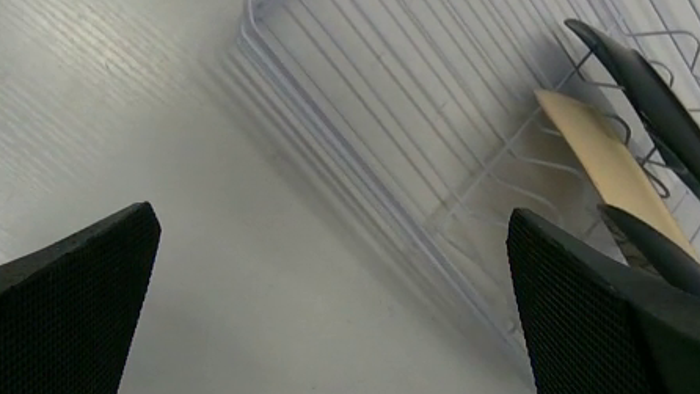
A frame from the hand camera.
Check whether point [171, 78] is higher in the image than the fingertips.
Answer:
yes
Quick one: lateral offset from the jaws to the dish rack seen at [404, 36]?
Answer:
39 mm right
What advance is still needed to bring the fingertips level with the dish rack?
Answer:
about 263 mm
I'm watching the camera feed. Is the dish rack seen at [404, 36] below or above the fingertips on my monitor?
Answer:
above
